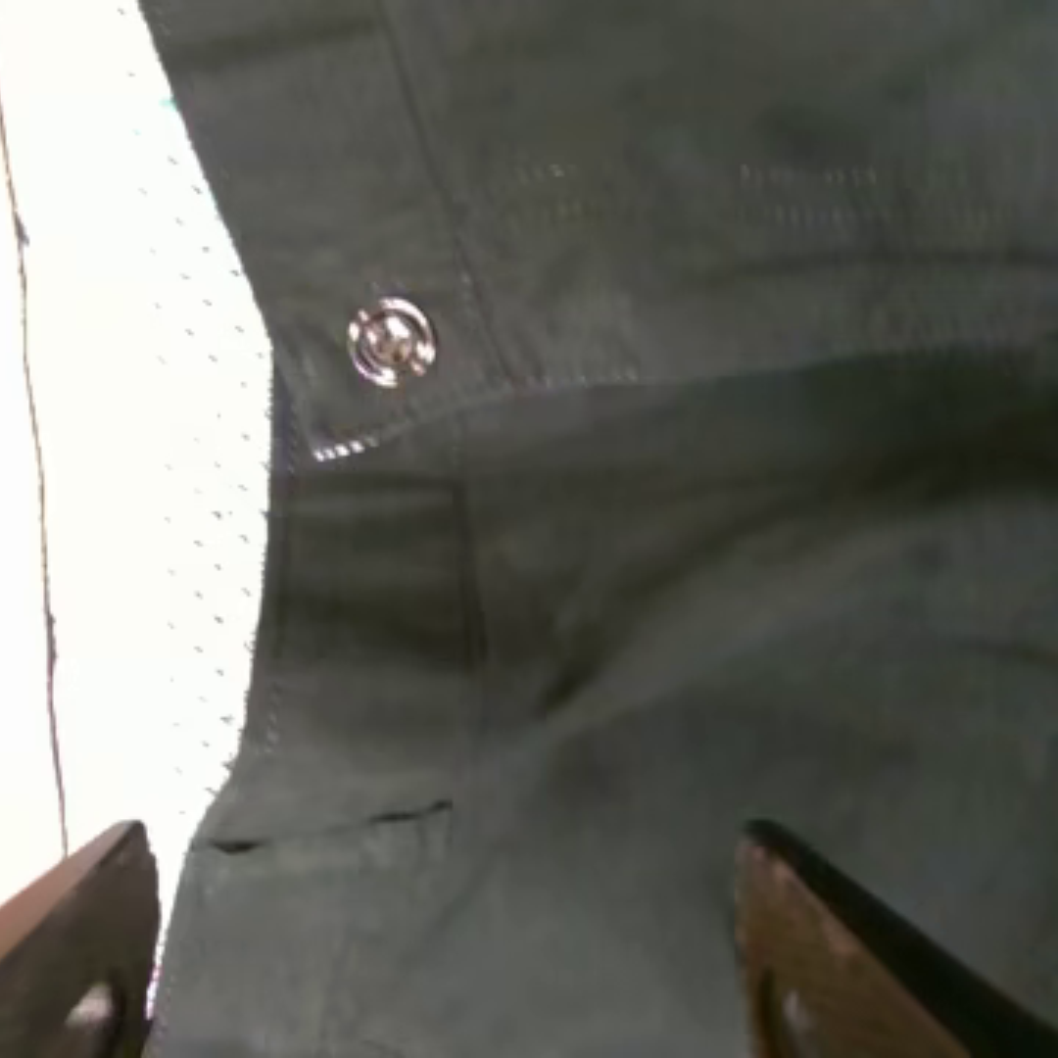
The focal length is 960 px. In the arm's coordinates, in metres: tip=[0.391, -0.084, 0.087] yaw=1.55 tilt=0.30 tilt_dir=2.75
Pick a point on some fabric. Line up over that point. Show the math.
Fabric: pixel (853, 527)
Where the gripper would land: (393, 618)
Gap right in the picture ≈ 0.096 m
Gap up in the picture ≈ 0.018 m
Picture right, in the arm's axes = (cos(yaw), sin(yaw)) = (cos(1.55), sin(1.55)) = (0.021, 1.000)
Picture up, in the arm's axes = (-sin(yaw), cos(yaw)) = (-1.000, 0.021)
Move = gap right · picture right + gap up · picture up = 0.096 · (0.021, 1.000) + 0.018 · (-1.000, 0.021) = (-0.016, 0.096) m
Target = tip + move = (0.391, -0.084) + (-0.016, 0.096) = (0.375, 0.012) m
Length of the move = √((-0.016)² + 0.096²) = 0.097 m
Lined up to begin with (within 0.02 m)? 0.097 ≥ 0.02, so no
